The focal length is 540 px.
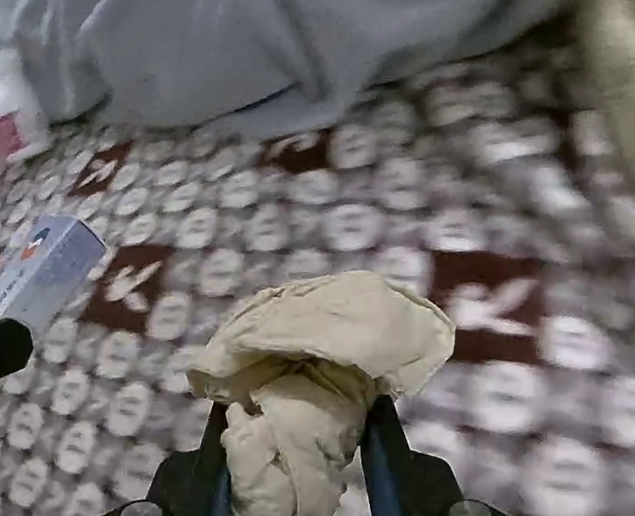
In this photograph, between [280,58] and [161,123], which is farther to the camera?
[161,123]

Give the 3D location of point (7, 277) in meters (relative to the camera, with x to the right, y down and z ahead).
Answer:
(-0.114, 0.007, 0.176)

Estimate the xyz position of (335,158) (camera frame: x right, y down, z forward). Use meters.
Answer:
(0.010, -0.054, 0.289)

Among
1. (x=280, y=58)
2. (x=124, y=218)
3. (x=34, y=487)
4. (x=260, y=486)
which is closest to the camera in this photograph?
(x=260, y=486)

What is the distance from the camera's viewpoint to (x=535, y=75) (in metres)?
0.260

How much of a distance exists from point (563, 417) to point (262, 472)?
0.118m

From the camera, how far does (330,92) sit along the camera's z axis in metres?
0.290

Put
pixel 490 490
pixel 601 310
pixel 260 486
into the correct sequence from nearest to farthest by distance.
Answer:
pixel 260 486 → pixel 490 490 → pixel 601 310

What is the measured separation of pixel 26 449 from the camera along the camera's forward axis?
0.801ft

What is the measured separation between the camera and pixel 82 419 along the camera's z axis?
24.5cm

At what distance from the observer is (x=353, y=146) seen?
0.285 meters

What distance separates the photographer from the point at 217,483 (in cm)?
8.4

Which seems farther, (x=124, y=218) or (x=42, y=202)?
(x=42, y=202)

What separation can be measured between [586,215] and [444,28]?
113mm

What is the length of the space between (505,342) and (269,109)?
0.699ft

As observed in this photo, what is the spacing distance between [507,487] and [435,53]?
20.7 centimetres

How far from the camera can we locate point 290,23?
283 mm

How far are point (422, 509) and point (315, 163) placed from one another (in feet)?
0.771

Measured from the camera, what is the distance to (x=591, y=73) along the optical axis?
21.7cm

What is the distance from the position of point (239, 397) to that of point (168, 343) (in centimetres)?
16.8

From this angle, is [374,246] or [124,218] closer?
[374,246]

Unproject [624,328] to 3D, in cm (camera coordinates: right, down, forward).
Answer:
(11.6, 2.6, 17.9)

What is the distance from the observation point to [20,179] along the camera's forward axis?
46.2 centimetres
